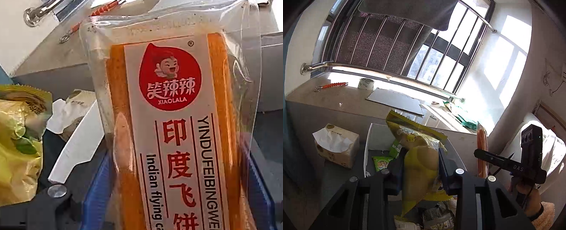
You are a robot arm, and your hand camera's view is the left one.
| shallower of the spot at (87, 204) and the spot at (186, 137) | The spot at (87, 204). |
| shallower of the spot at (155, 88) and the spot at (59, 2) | The spot at (155, 88). |
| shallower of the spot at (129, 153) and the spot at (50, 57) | The spot at (129, 153). |
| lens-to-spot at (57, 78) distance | 23 inches. |
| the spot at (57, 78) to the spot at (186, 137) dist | 21 inches. |
